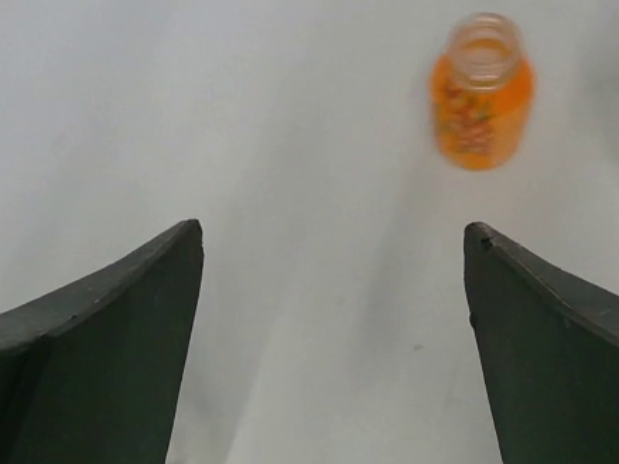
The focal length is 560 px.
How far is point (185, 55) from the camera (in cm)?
48.8
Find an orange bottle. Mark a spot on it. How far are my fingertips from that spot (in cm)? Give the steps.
Where the fingertips would meet: at (331, 234), depth ≈ 14.9 cm
Orange bottle: at (481, 82), depth ≈ 30.9 cm
Forward = object depth − fingertip depth = 30.9 − 14.9 = 16.0 cm
Right of the fingertips ≈ 8.3 cm
Down from the fingertips ≈ -6.7 cm
Straight-line distance = √(forward² + right² + down²) = √(16.0² + 8.3² + (-6.7)²) = 19.2 cm
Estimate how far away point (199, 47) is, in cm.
48.8
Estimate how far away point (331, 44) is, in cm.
46.2
